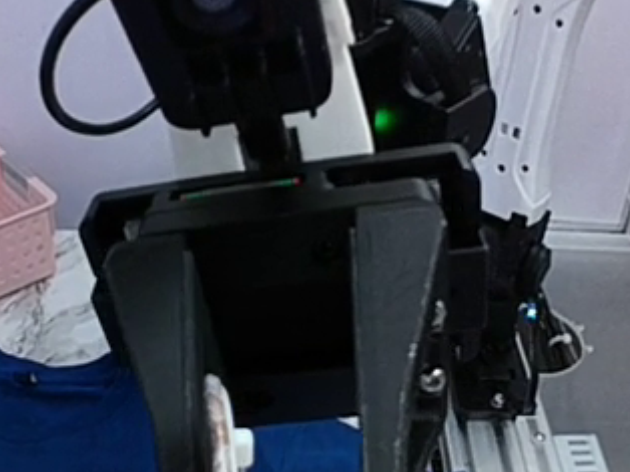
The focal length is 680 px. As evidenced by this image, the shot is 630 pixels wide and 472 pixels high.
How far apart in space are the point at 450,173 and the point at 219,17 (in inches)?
2.91

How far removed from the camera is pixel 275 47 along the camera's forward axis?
4.98 inches

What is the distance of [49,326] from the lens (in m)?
0.579

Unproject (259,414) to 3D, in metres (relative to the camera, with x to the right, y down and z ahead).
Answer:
(-0.015, 0.049, 0.183)

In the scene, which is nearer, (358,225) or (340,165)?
(358,225)

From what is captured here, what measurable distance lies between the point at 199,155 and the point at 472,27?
14.3cm

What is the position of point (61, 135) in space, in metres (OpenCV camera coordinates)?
(-0.289, -0.116, 0.740)

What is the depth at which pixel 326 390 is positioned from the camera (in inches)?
7.04

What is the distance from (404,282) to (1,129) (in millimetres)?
723

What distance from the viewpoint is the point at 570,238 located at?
775 mm

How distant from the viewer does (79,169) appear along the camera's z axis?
76.3 cm

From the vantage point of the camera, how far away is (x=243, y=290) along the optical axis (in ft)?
0.533

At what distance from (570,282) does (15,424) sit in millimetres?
558

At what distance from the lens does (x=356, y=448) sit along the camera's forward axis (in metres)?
0.473

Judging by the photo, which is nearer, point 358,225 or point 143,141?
point 358,225

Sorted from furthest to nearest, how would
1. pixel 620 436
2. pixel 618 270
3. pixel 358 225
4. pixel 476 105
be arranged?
pixel 618 270 → pixel 620 436 → pixel 476 105 → pixel 358 225

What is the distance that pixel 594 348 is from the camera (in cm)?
61.3

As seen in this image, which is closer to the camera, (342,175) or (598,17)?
(342,175)

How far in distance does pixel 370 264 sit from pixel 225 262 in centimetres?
3.6

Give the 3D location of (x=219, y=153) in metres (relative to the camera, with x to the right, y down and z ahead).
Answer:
(-0.027, -0.024, 0.194)

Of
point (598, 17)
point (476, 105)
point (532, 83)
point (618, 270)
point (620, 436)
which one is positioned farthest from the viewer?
point (618, 270)

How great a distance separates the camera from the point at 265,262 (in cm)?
15.7
